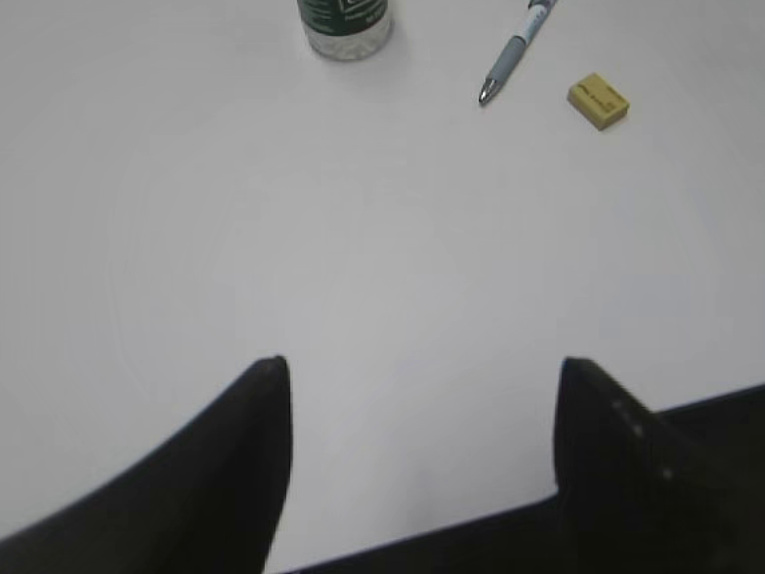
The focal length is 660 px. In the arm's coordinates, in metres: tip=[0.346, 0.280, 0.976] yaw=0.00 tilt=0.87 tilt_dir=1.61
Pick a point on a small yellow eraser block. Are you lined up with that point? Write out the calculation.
Small yellow eraser block: at (591, 95)
Going straight down, the gripper lands at: (429, 524)
Offset right in the picture ≈ 0.100 m
Offset up in the picture ≈ 0.240 m
Picture right, in the arm's axes = (cos(yaw), sin(yaw)) = (cos(0.00), sin(0.00)) = (1.000, 0.000)
Picture up, in the arm's axes = (-sin(yaw), cos(yaw)) = (0.000, 1.000)
Move = offset right · picture right + offset up · picture up = 0.100 · (1.000, 0.000) + 0.240 · (0.000, 1.000) = (0.100, 0.240) m
New position = tip + move = (0.346, 0.280) + (0.100, 0.240) = (0.446, 0.520) m
Distance to move = √(0.100² + 0.240²) = 0.260 m
Lined up (within 0.02 m)? 0.260 ≥ 0.02, so no
